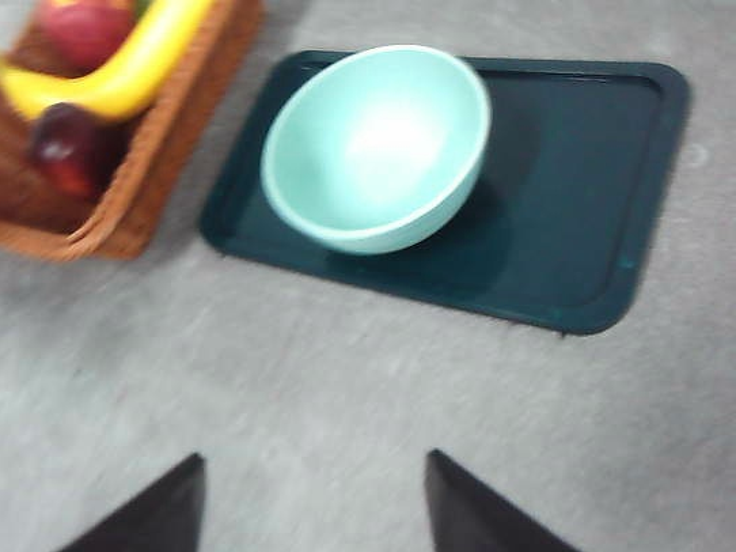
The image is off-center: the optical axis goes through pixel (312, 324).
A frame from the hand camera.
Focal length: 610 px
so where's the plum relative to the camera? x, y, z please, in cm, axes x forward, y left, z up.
(39.9, 15.6, 11.4)
